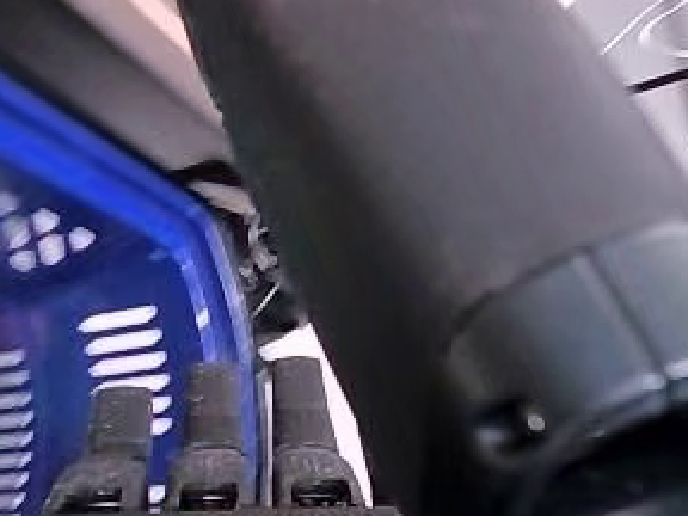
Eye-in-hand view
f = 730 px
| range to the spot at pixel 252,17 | 7.5 cm |
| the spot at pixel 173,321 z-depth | 44.8 cm |
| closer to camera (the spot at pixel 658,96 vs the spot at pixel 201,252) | The spot at pixel 201,252 |
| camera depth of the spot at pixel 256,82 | 7.5 cm |
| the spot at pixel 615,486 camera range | 5.8 cm |
